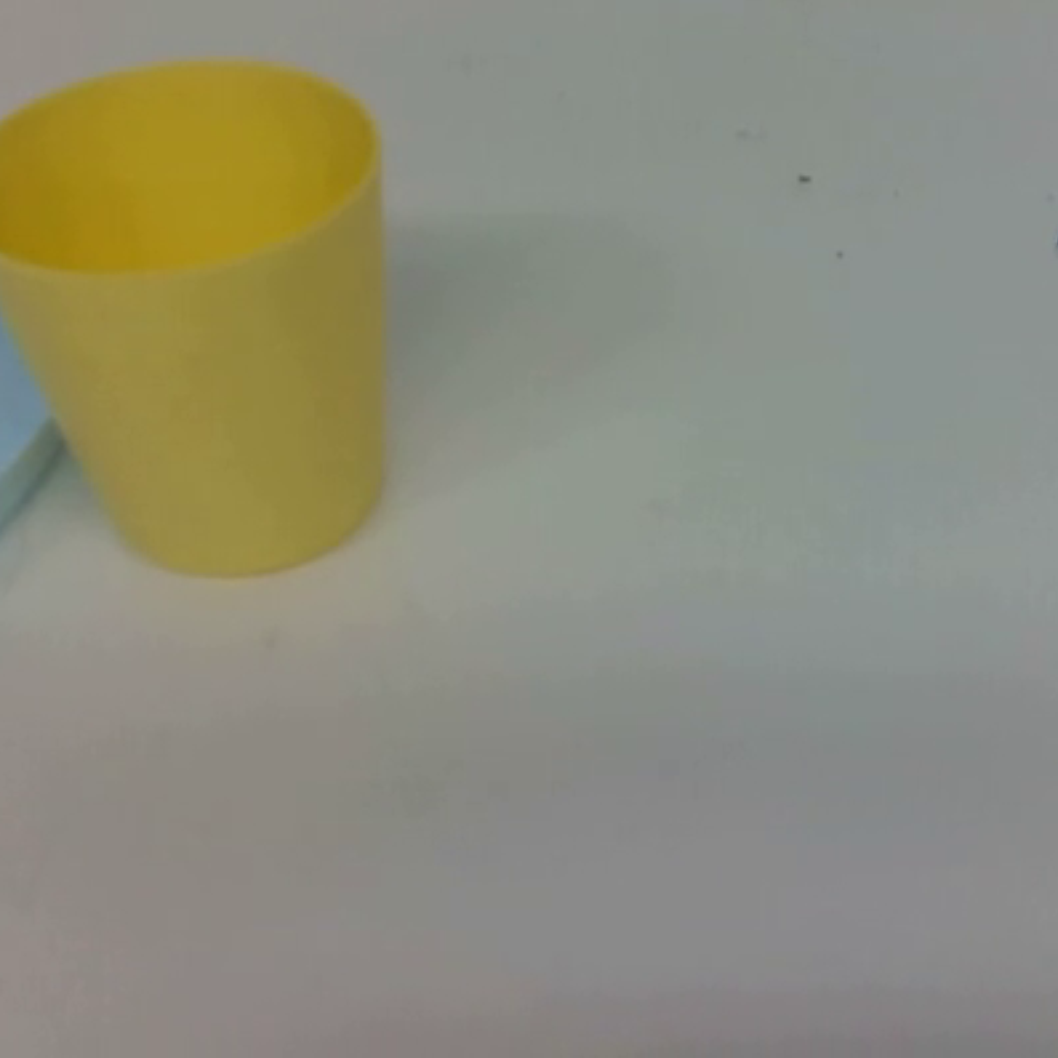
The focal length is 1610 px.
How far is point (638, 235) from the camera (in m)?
0.399
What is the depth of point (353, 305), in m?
0.294
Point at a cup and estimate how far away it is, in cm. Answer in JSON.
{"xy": [190, 315], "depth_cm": 27.0}
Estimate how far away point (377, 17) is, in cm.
49.5
